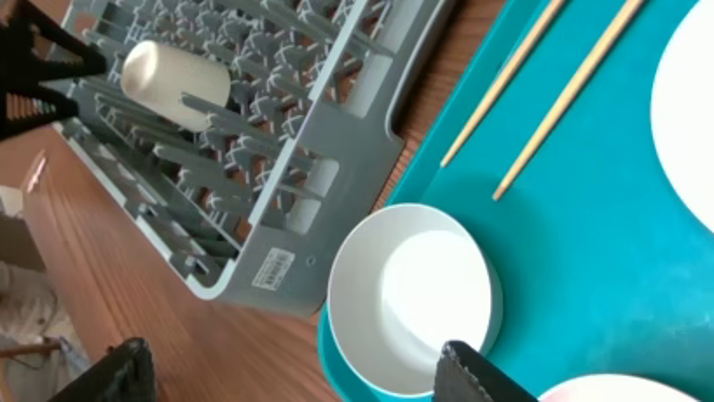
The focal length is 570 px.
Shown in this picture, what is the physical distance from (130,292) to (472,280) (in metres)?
0.42

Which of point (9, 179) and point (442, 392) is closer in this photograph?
point (442, 392)

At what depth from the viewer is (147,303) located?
0.61 metres

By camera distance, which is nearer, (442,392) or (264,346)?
(442,392)

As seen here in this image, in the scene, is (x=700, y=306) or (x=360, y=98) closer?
(x=700, y=306)

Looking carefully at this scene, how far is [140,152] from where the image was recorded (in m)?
0.64

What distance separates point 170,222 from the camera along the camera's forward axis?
1.621 feet

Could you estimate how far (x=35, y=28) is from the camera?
0.39 m

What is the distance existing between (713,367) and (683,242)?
6.4cm

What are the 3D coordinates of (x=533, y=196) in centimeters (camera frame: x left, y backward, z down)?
(-11.3, -38.3, -0.3)

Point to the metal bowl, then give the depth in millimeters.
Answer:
(412, 294), 417 millimeters

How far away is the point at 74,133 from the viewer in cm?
61.3

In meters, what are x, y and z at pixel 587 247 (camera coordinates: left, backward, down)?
(-0.136, -0.358, 0.027)

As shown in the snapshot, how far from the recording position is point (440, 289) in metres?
0.40

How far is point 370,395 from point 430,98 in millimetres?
226

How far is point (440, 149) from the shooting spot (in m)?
0.42

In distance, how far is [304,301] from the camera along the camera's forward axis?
0.45 metres

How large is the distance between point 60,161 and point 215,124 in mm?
441
